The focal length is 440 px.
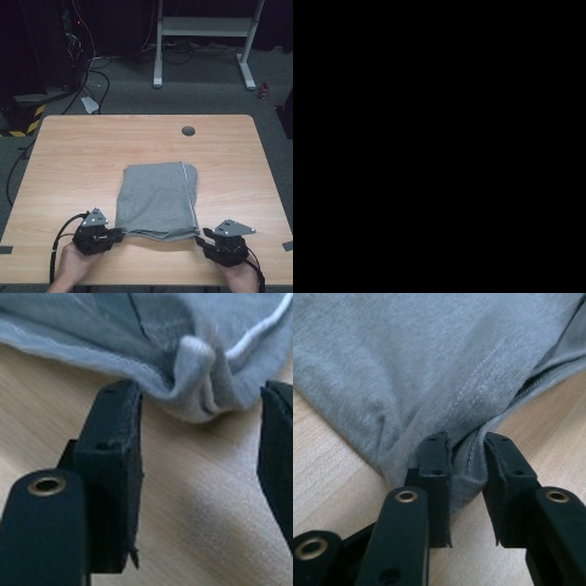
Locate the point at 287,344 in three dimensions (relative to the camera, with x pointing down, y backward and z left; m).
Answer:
(-0.032, -0.144, -0.048)

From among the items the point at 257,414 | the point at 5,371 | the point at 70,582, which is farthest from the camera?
the point at 5,371

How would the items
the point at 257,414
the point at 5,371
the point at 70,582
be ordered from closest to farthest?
the point at 70,582
the point at 257,414
the point at 5,371

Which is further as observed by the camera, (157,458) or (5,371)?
(5,371)

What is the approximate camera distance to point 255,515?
0.417 ft

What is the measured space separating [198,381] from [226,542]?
0.157 ft

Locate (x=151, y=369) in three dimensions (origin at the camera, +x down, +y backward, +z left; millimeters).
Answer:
(-21, -129, -2)

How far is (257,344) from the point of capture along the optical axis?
5.52 inches

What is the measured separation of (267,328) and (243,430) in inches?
1.38

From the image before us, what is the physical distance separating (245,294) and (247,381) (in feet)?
0.14

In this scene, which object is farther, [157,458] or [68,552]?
[157,458]

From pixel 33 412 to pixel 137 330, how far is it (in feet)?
0.15

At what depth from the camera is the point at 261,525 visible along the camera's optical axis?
126 millimetres

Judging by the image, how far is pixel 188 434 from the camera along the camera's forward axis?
0.14 meters

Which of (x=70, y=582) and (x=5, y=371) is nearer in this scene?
(x=70, y=582)

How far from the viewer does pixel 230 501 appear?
0.426ft

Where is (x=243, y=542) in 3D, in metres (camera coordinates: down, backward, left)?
(0.028, -0.124, -0.027)

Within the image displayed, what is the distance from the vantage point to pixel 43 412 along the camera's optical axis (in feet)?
0.49

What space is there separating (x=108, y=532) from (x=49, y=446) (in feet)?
0.24

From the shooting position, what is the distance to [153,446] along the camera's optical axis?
0.14 m

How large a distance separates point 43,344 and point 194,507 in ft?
0.22

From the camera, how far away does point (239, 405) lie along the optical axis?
0.13 metres

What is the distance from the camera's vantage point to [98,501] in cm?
7.5
